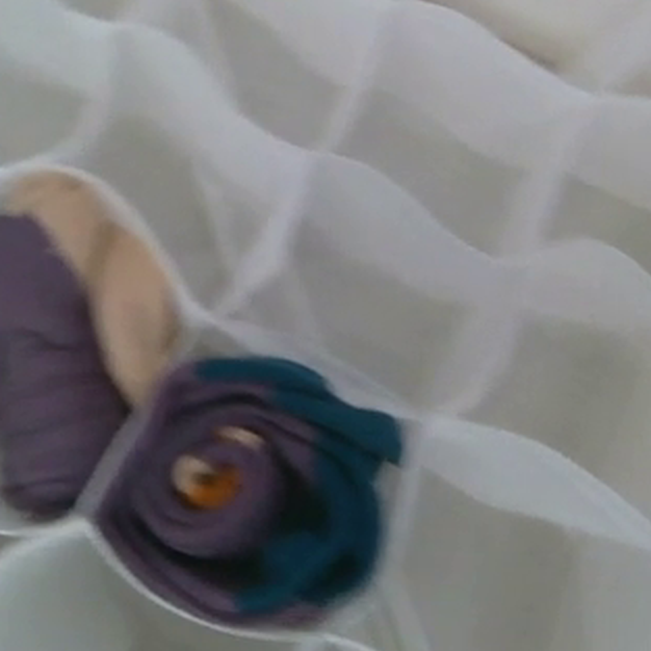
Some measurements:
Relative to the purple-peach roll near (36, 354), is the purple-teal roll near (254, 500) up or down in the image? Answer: down
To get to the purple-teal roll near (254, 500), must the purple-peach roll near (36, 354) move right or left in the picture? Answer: right
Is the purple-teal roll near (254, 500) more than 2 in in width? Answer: yes
